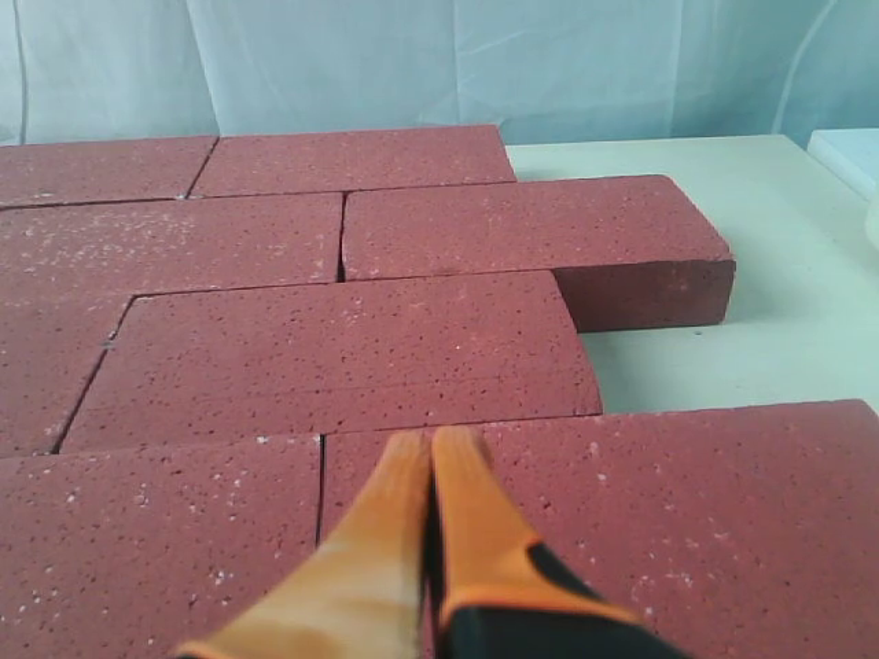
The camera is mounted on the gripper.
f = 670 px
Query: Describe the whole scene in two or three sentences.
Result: Reddish bricks are laid flat in staggered rows on a pale surface, with some of that surface still bare on the right. A light blue-grey sheet hangs across the background. The orange and black tips of a gripper reach in from the bottom of the view.
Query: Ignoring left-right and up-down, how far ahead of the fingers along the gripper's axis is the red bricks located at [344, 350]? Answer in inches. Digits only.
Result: 8.2
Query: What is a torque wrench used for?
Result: A torque wrench is used to tighten a bolt or nut to a set amount of torque.
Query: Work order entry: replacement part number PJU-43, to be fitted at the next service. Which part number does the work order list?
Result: The work order lists part number PJU-43.
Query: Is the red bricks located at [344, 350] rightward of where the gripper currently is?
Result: no
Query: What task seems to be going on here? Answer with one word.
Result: Bricklaying
